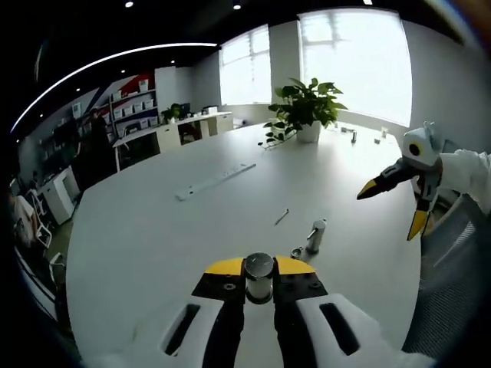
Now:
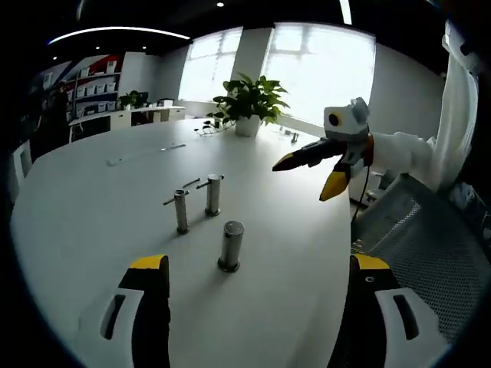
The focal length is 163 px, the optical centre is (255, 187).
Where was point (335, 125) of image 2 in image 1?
[415, 155]
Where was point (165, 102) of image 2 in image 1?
[209, 109]
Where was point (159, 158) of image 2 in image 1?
[234, 186]
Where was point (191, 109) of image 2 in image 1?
[238, 112]
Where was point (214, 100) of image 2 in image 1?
[269, 107]
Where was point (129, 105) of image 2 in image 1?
[173, 118]
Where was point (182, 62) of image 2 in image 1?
[216, 68]
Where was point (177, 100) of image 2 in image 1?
[221, 105]
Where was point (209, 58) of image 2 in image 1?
[243, 60]
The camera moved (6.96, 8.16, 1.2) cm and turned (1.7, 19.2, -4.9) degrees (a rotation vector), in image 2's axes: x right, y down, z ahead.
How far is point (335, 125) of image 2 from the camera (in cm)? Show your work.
Match in image 1: (415, 155)
Lens distortion: too large to triangulate
Depth ≈ 23.6 cm
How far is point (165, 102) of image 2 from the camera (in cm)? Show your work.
Match in image 1: (209, 109)
Lens distortion: too large to triangulate
Depth ≈ 288.1 cm
